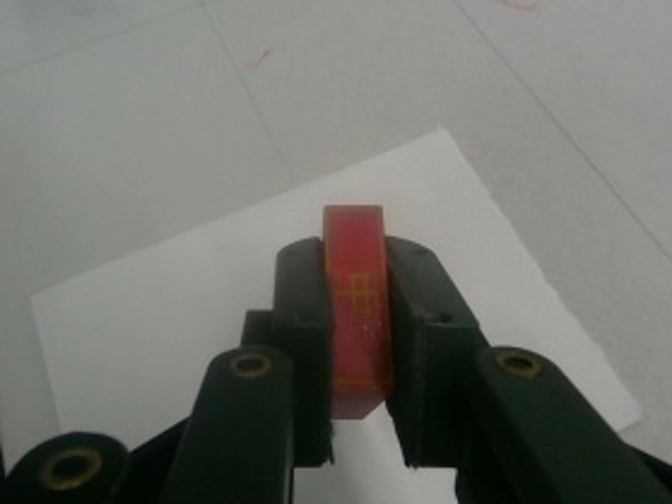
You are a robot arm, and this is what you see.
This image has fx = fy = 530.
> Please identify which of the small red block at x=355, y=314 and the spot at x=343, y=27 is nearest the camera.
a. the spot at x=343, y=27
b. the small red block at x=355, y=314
b
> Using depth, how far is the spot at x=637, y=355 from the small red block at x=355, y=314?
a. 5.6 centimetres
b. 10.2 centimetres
b
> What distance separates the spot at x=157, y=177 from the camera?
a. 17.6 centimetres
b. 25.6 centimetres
a
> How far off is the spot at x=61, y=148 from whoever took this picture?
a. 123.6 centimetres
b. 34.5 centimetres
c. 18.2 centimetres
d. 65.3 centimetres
c
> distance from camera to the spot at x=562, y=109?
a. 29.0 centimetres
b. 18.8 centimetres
b
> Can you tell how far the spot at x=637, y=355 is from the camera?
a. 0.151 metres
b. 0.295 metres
a
